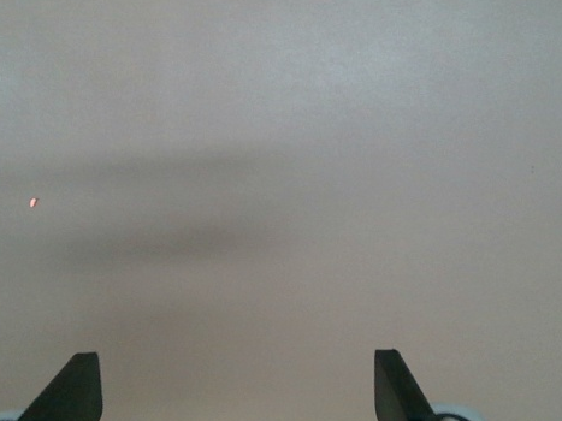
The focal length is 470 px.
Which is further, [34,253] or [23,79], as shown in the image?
[34,253]

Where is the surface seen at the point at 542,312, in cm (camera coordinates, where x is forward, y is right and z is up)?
(64.4, 35.4, -13.8)

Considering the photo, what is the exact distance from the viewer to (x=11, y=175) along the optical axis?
23.37 inches

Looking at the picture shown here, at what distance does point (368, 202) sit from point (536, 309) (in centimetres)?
27.6

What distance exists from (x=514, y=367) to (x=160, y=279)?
50.2 centimetres

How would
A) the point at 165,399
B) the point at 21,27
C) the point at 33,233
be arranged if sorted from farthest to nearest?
the point at 165,399
the point at 33,233
the point at 21,27

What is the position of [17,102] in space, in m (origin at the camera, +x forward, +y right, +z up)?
(0.574, -0.336, 0.137)

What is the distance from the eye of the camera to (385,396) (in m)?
0.14

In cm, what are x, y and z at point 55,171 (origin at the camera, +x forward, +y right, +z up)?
(59.4, -29.2, 5.1)

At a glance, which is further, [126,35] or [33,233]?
[33,233]

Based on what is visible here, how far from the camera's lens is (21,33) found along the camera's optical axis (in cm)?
55.7

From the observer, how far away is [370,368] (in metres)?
0.66

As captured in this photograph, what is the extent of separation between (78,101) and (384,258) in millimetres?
444

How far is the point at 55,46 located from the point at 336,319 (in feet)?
1.66

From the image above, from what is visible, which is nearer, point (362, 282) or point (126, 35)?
point (126, 35)

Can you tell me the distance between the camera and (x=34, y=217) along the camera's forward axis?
60.5 centimetres

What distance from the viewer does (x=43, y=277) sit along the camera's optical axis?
0.62 meters

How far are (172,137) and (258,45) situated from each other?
15.8cm

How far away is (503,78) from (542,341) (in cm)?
36.1

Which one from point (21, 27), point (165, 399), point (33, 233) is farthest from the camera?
point (165, 399)

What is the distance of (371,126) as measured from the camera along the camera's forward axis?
0.59 m

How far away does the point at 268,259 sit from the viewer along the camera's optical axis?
0.62 m

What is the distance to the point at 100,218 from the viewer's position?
0.61 metres
